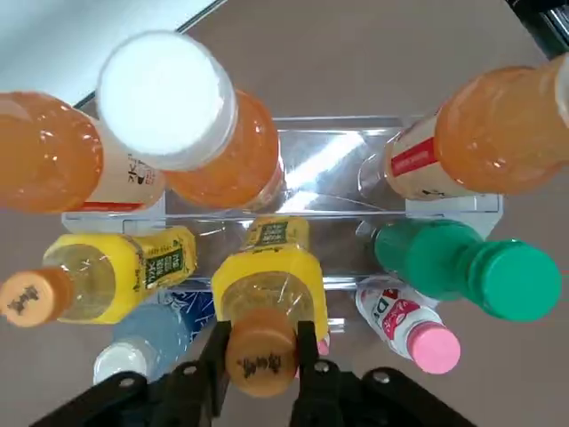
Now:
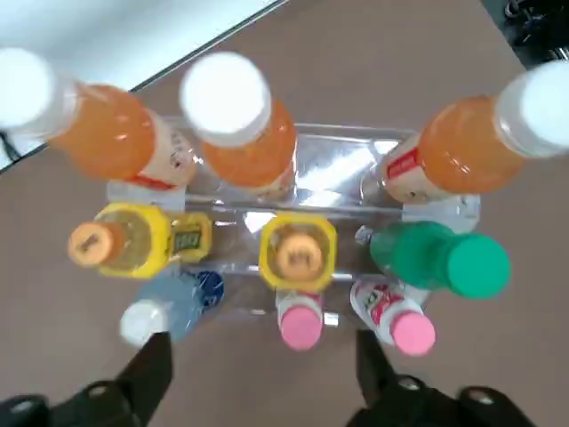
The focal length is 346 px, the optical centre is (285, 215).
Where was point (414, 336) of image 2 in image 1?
[437, 353]
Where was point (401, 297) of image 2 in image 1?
[416, 305]
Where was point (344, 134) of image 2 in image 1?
[337, 126]
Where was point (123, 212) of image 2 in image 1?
[75, 249]
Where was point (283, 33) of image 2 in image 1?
[257, 14]
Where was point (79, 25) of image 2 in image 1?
[26, 22]
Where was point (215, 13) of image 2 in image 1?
out of view
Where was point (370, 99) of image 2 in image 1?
[360, 80]
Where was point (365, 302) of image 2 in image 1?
[375, 311]
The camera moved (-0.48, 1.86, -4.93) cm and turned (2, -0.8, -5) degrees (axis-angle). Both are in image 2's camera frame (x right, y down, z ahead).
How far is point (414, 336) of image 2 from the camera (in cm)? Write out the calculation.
Match in image 1: (437, 353)
Lens distortion: small
Corrected for the turn = (437, 353) rotated by (-2, 0.8, 5) degrees = (432, 381)
Parallax in y = 381 − 336 = 45 px
Pixels from centre = 381 − 215 = 166 px
Depth = (focal length × move down − pixels from centre × move ahead) / parallax = (346 × 1.86 − 166 × (-4.93)) / 45 = (643.56 − (-818.38)) / 45 = 1461.94 / 45 = 32.5 cm
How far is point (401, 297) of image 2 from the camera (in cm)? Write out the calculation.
Match in image 1: (416, 305)
Lens distortion: small
Corrected for the turn = (416, 305) rotated by (-2, 0.8, 5) degrees = (414, 330)
Parallax in y = 330 − 297 = 33 px
Pixels from centre = 330 − 215 = 115 px
Depth = (focal length × move down − pixels from centre × move ahead) / parallax = (346 × 1.86 − 115 × (-4.93)) / 33 = (643.56 − (-566.95)) / 33 = 1210.51 / 33 = 36.7 cm
